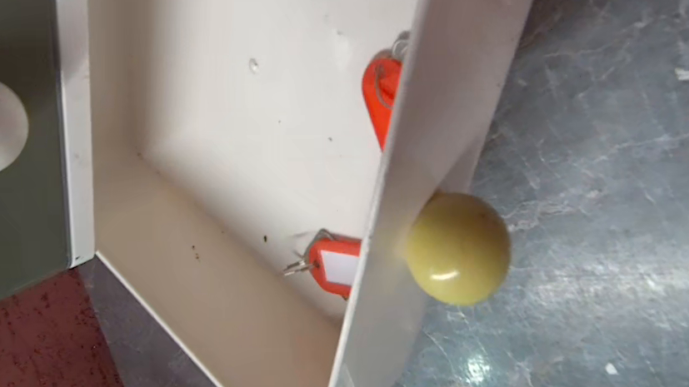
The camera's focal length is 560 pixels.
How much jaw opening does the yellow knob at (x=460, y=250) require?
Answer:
Approximately 2.7 cm.
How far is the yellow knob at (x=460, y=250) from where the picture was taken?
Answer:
Approximately 14.8 cm.
